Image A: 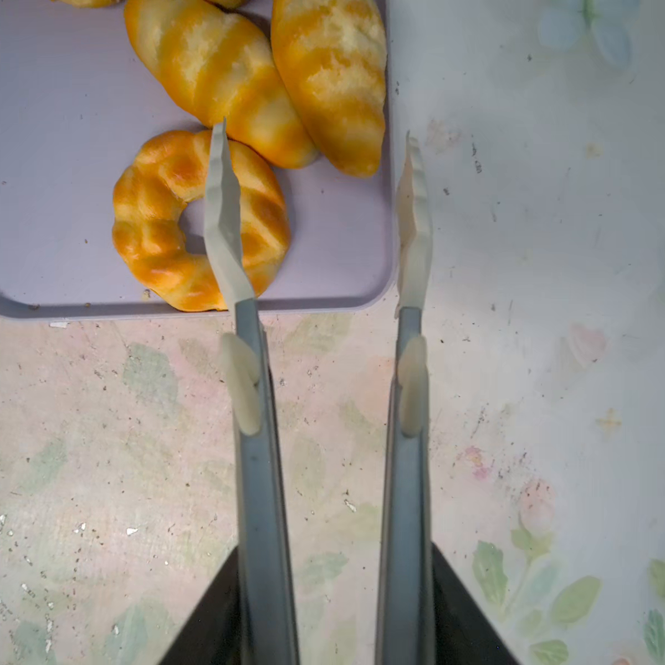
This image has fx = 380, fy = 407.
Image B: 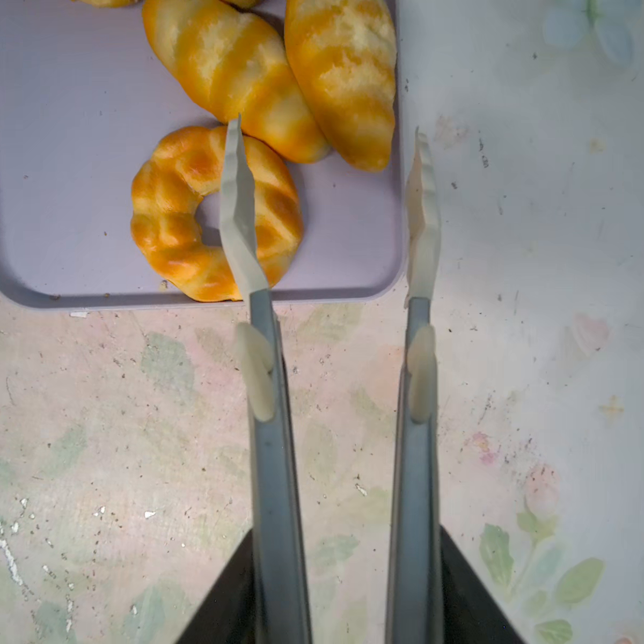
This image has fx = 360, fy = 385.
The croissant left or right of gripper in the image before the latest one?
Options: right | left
left
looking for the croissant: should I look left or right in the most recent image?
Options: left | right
left
